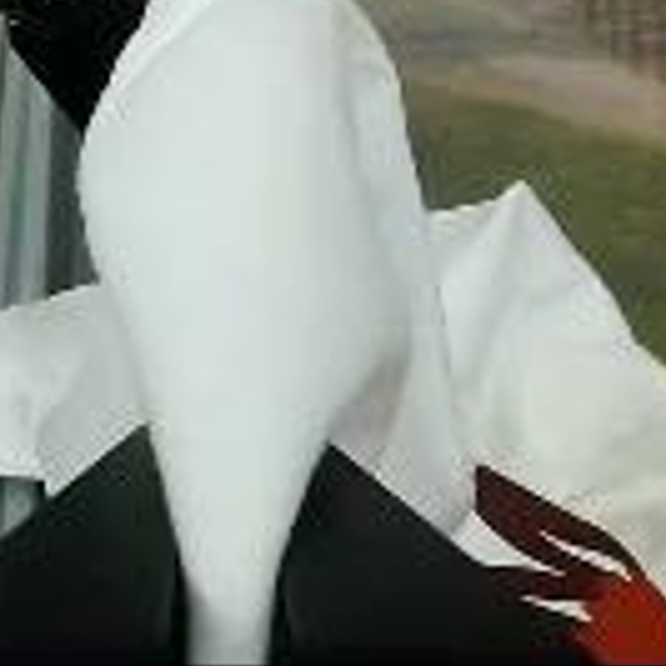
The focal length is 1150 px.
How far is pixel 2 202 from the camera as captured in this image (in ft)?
2.254

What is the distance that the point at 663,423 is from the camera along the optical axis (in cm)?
43.7

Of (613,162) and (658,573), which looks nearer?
(658,573)

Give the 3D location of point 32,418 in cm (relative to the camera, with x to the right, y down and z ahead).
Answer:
(-14.3, 4.1, 54.0)

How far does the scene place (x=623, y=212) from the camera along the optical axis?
56.0 centimetres

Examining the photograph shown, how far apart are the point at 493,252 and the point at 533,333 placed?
0.072m

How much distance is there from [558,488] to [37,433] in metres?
0.241

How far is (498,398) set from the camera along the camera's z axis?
469mm

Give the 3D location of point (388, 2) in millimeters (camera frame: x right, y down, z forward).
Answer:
(36, -218, 759)

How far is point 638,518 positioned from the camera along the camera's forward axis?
408 mm

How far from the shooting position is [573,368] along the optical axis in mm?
465

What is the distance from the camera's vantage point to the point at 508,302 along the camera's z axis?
1.649ft

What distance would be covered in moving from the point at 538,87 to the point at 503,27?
73 millimetres

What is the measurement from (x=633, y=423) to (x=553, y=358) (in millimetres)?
43

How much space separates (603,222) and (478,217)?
0.190ft

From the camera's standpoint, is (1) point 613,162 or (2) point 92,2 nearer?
(2) point 92,2

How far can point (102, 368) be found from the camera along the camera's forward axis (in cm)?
55.2

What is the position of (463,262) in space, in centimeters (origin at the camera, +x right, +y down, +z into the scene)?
(6.0, -3.3, 54.3)

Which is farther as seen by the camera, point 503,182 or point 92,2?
point 503,182

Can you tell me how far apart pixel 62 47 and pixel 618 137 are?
1.044 feet

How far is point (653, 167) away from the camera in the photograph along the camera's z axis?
0.580 m
